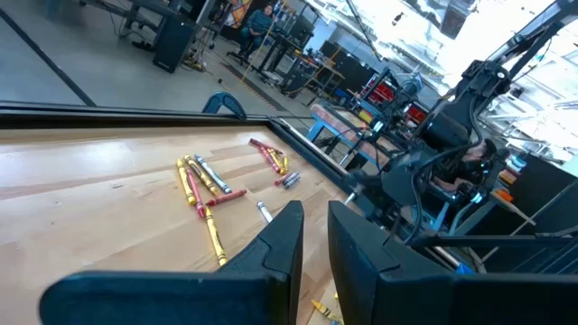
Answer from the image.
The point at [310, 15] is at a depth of 439.9 centimetres.
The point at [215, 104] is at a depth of 69.9 centimetres.
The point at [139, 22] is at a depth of 334.1 centimetres.
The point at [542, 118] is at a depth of 392.8 centimetres.
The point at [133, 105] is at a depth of 226.4 centimetres.
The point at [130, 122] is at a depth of 43.3 centimetres.
